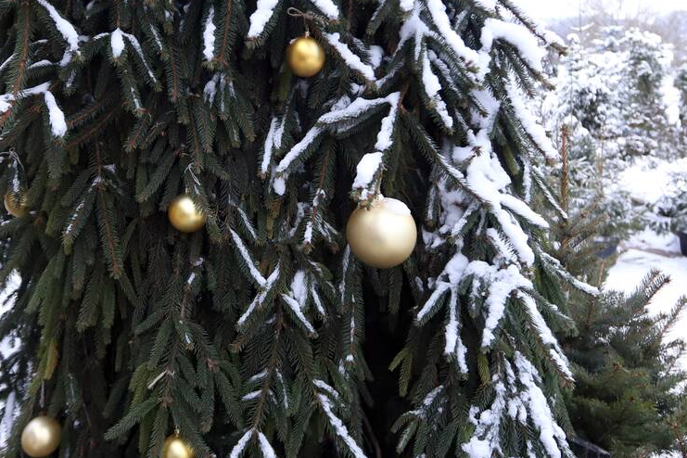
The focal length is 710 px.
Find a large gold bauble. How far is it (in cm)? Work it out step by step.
Pixel: (382, 233)
Edges: (351, 250), (412, 215)
Apparent span = sqrt((412 - 351)**2 + (250 - 215)**2) = 70 px
True span ~ 10.0 cm
Distance = focal length * true span / apparent span = 710 * 10.0 / 70 = 101.4 cm
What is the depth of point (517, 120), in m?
1.152
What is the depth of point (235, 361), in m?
1.210
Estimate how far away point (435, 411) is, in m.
1.136
